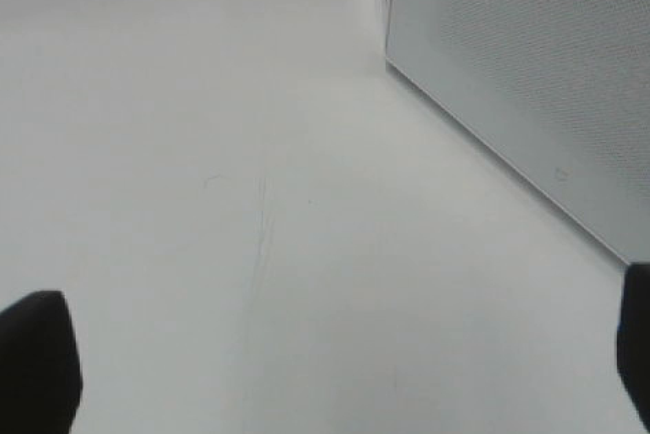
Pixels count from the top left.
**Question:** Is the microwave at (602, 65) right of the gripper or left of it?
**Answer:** right

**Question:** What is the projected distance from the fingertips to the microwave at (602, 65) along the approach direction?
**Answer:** 25.9 cm

